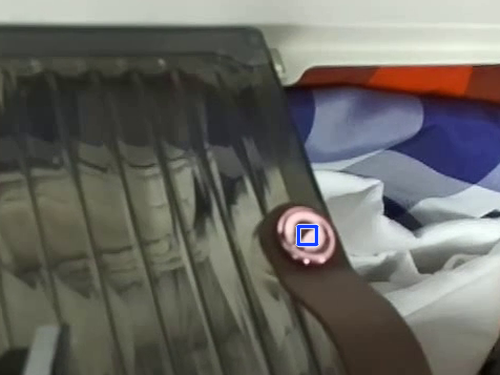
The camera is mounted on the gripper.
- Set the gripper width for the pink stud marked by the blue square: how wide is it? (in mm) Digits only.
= 15
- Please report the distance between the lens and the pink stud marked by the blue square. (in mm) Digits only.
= 179
